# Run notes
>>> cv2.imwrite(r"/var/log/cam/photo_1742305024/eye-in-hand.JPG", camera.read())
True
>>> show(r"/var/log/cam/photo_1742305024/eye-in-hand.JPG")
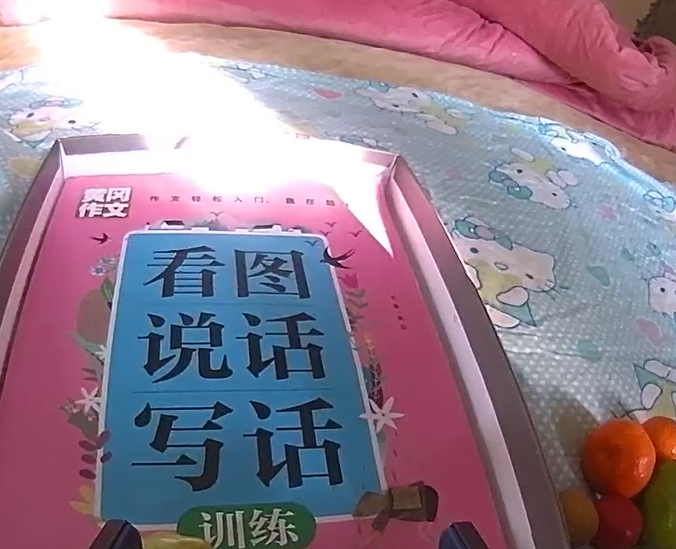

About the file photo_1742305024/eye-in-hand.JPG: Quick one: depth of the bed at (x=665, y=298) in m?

0.38m

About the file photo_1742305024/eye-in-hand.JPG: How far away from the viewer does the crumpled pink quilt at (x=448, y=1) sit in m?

0.77m

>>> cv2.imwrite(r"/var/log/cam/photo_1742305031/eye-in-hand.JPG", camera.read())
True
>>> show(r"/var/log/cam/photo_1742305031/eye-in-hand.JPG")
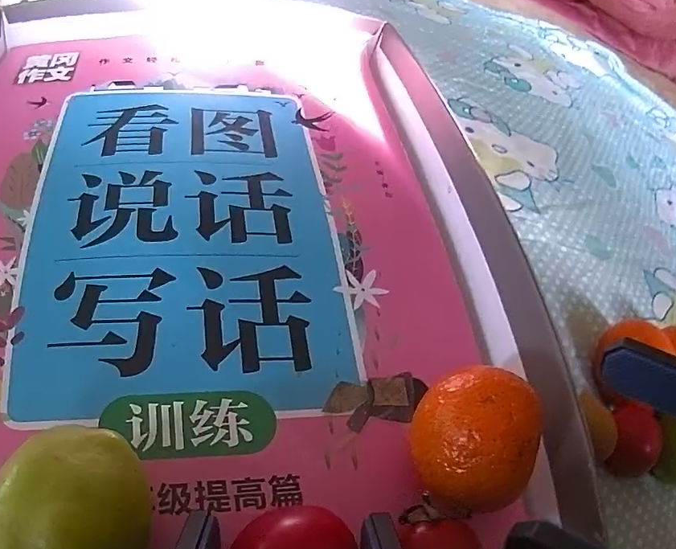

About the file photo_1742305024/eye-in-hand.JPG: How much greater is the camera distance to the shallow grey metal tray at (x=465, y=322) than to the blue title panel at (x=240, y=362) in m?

0.03m

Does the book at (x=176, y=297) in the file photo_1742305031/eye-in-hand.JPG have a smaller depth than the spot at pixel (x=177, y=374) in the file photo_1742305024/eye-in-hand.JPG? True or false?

True

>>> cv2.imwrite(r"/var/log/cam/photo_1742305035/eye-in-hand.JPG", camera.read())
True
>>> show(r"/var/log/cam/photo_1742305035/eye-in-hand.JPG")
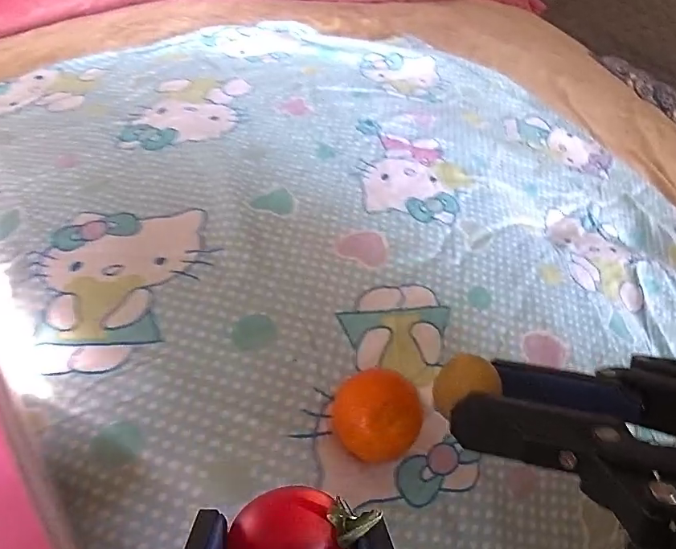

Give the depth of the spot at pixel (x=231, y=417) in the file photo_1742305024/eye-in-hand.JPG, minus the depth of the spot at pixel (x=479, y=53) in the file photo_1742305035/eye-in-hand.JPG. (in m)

-0.49m

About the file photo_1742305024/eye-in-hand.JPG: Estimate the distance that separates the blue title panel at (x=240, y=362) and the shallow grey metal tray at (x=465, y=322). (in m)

0.11m

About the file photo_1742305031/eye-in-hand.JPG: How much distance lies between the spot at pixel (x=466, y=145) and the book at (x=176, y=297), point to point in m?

0.14m

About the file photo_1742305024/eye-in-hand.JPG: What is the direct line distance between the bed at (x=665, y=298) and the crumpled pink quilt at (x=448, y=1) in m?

0.64m

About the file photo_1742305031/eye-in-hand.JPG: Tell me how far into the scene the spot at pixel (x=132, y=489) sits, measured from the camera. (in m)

0.09m

